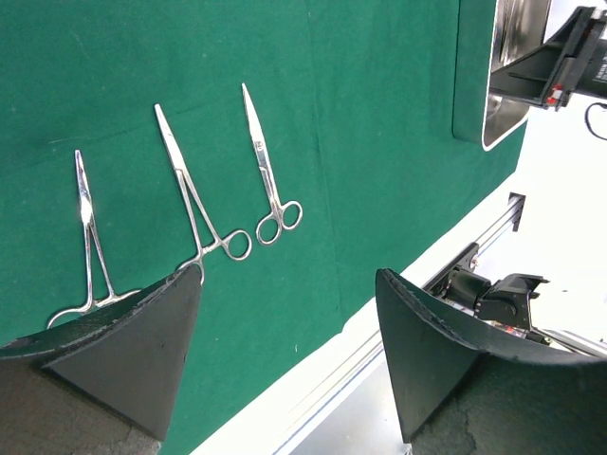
depth to the spot at pixel column 337, row 243 - 0.402 meters.
far object the spot at pixel column 386, row 435 vs the spot at pixel column 305, row 208 - The spot at pixel column 386, row 435.
the spot at pixel column 369, row 297 depth value - 0.491 meters.
the spot at pixel column 300, row 288 camera distance - 0.384 meters.
the spot at pixel column 557, row 131 z distance from camera - 0.707 meters.
camera-to-spot at pixel column 413, row 115 distance - 0.418 meters.
Euclidean distance the spot at pixel column 413, row 115 to the spot at pixel column 557, row 131 - 0.470 meters.
